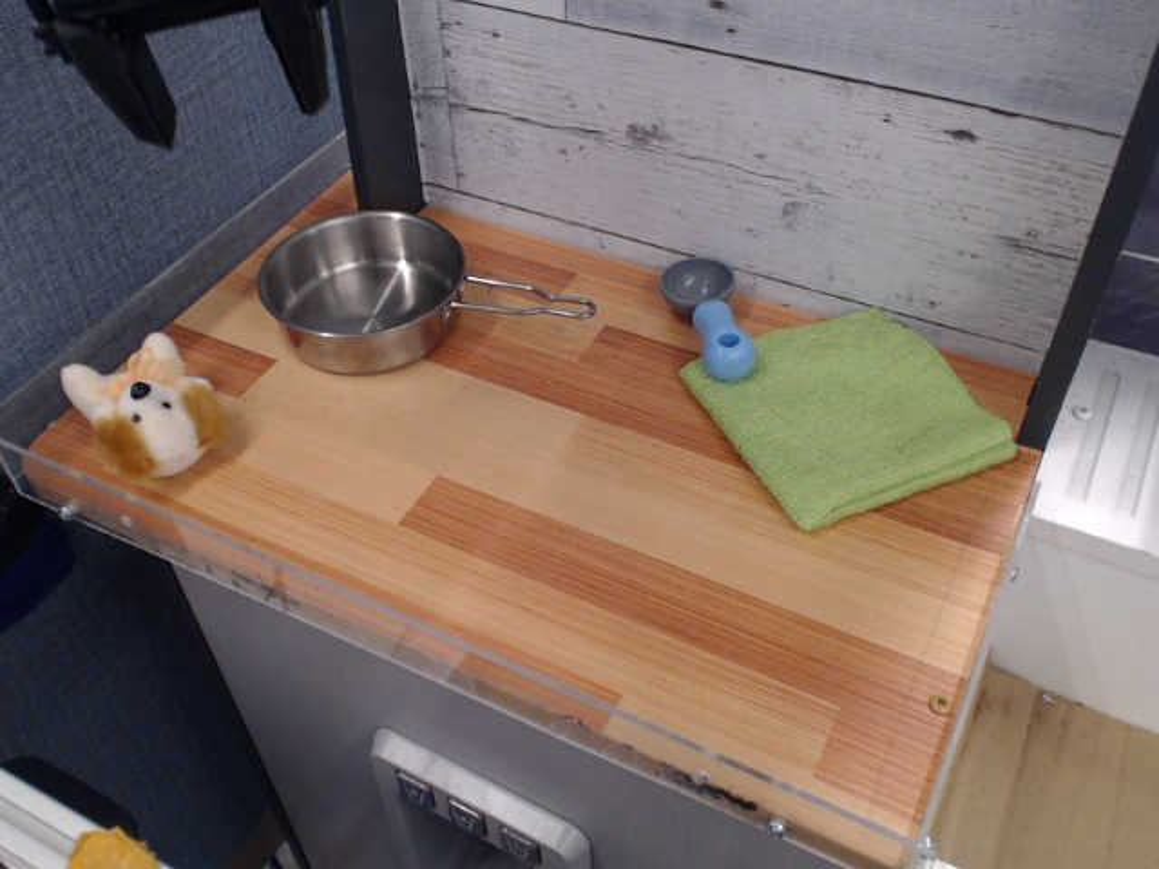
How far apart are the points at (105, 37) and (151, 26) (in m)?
0.016
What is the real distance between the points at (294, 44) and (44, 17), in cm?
7.8
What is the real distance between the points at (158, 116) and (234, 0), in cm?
5.2
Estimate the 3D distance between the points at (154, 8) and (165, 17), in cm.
0.4
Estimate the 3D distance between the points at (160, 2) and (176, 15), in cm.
0.6
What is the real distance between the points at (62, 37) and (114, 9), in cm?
1.9
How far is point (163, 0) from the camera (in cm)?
35.3
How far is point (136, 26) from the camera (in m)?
0.357
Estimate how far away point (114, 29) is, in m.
0.357
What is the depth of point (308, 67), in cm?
37.0
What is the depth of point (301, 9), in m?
0.353
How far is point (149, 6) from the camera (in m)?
0.353
